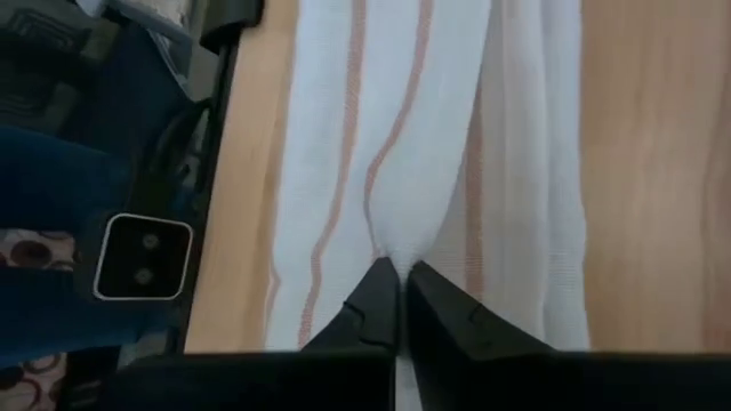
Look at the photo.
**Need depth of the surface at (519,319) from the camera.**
12.3 cm

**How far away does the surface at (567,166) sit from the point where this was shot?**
12.3 cm

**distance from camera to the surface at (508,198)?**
13.0 cm

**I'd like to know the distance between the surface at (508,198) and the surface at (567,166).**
2.1 cm

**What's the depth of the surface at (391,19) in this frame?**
15.9 cm

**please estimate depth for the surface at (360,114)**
16.5 cm

